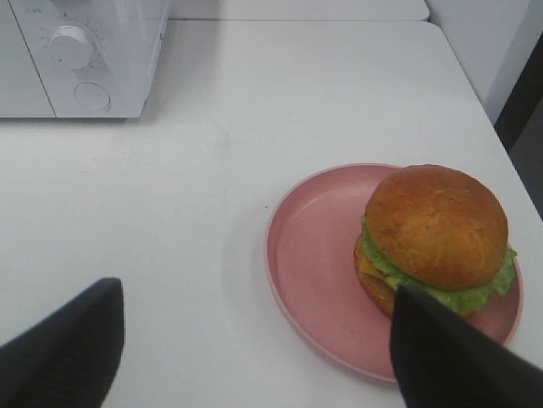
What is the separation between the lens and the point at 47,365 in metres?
0.073

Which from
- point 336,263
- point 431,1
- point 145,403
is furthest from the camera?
point 431,1

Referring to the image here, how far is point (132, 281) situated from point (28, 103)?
23.5 centimetres

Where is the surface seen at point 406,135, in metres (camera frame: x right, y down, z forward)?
(0.152, -0.077, 0.526)

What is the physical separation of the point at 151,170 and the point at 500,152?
37.4cm

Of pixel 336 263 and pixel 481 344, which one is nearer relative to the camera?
pixel 481 344

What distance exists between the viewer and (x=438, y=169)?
358mm

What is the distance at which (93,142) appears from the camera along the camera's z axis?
0.504 meters

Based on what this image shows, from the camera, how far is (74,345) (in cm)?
8.3

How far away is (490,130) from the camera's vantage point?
1.754 feet

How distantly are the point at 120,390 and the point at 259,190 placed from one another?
8.58 inches

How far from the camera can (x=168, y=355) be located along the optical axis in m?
0.355

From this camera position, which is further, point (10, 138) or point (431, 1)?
point (431, 1)

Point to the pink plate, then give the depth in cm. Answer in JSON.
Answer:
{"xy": [319, 265], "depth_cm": 40.5}

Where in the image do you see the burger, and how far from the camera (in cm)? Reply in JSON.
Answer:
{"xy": [435, 238], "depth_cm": 32.5}

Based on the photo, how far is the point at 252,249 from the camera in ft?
1.379

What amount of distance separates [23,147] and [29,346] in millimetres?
481

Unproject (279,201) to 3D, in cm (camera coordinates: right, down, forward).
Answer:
(0.8, -0.2, 42.1)

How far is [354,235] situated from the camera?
1.400 feet
